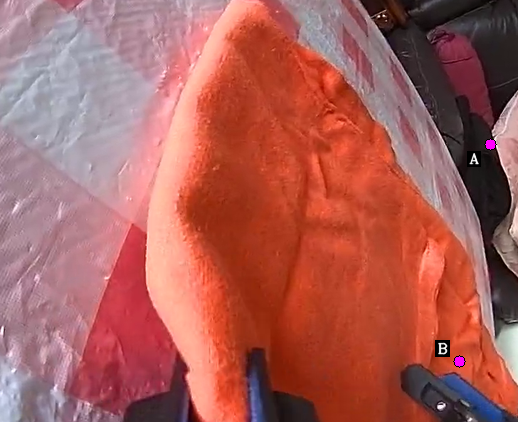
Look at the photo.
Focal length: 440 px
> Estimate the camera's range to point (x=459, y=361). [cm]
32.5 centimetres
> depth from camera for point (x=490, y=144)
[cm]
100.5 centimetres
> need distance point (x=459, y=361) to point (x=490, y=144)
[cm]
85.4 centimetres
